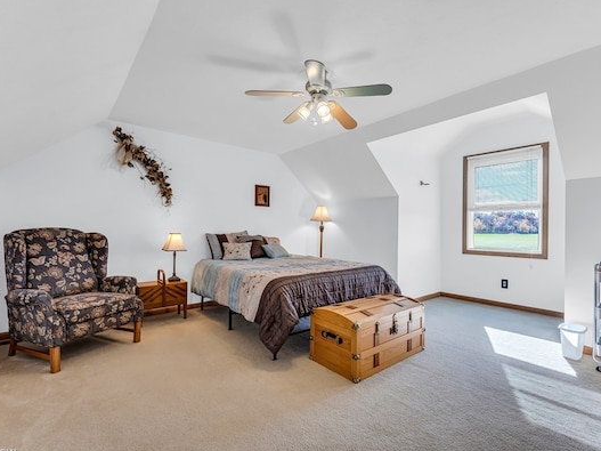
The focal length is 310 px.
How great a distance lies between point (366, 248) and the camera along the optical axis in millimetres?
5160

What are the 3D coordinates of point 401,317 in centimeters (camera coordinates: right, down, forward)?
(91, 82, 271)

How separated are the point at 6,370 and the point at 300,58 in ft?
11.1

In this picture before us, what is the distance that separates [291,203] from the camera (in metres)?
5.72

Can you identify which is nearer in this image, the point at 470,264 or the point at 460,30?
the point at 460,30

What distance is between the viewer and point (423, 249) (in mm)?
4960

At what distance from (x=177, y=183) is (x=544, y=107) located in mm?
4818

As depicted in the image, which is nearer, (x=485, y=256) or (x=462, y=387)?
(x=462, y=387)

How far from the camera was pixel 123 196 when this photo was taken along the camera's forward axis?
4.10m

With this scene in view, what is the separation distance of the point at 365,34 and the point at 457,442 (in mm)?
2559

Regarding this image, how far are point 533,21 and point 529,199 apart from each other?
10.3ft

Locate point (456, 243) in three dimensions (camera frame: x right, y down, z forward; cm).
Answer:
(264, 31, 503)

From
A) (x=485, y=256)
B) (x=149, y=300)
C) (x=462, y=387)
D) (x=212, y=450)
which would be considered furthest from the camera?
(x=485, y=256)

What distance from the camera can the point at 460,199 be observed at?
4.99 metres

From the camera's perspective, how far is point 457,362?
2653 millimetres

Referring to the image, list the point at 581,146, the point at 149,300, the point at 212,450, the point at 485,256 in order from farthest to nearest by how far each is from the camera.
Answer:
the point at 485,256
the point at 149,300
the point at 581,146
the point at 212,450

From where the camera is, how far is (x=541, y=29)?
6.24 ft

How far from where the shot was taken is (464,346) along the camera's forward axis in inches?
118

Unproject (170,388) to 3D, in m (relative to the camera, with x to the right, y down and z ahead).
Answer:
(-0.93, 1.18, 2.31)

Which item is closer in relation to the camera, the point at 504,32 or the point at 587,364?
the point at 504,32

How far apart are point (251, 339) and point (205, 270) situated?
1.29 meters

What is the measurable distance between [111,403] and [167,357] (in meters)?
0.73

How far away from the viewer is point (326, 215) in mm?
5666
